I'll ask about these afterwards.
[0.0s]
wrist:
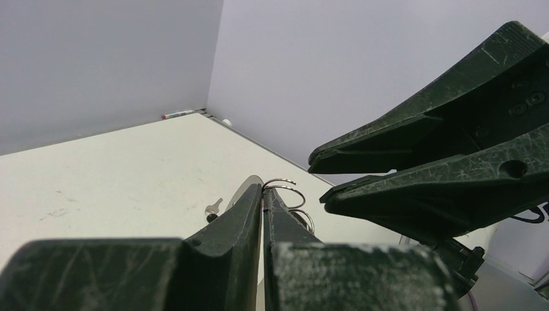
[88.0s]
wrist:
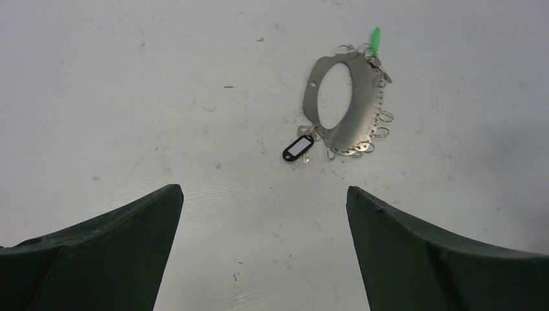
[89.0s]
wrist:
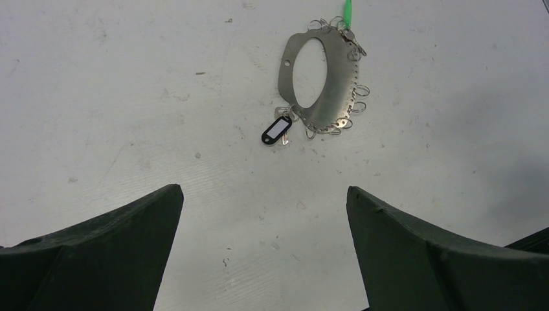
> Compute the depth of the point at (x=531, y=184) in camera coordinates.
0.457 metres
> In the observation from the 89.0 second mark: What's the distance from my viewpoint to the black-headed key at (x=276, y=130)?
0.369 metres
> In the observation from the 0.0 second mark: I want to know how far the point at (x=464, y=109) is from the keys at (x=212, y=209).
0.479 metres
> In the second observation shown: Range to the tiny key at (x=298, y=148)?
0.371 metres
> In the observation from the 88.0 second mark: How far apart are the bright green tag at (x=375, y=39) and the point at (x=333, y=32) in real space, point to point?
0.071 metres
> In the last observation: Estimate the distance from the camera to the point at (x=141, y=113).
0.337 metres
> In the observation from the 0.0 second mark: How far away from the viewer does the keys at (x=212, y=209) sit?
0.554 metres
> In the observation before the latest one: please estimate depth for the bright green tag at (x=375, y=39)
0.445 metres
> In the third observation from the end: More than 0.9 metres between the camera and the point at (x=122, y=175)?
nope
